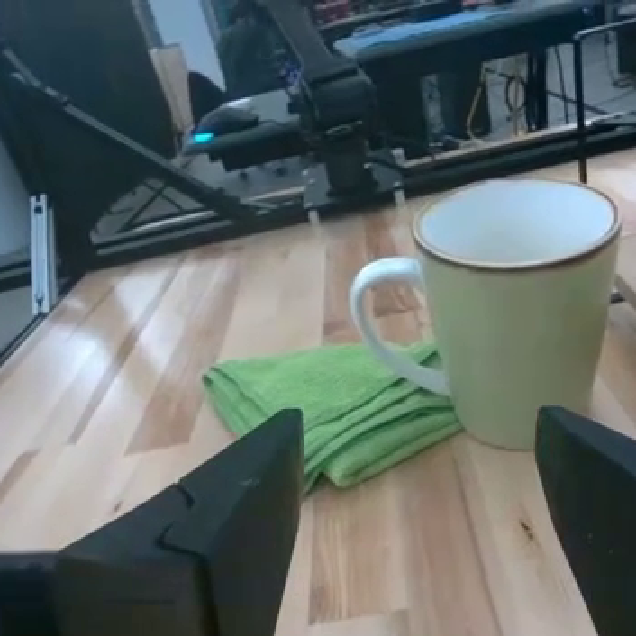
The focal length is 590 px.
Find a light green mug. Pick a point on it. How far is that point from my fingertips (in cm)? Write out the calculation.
Where the fingertips would meet: pixel (420, 426), depth ≈ 10.9 cm
Light green mug: pixel (516, 240), depth ≈ 30.2 cm
Ahead = object depth - fingertip depth = 30.2 - 10.9 = 19.3 cm
Right of the fingertips ≈ 6.8 cm
Down from the fingertips ≈ -6.3 cm
Straight-line distance = √(ahead² + right² + down²) = √(19.3² + 6.8² + (-6.3)²) = 21.4 cm
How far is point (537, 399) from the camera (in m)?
0.286
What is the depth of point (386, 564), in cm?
26.8
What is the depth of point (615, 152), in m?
0.709
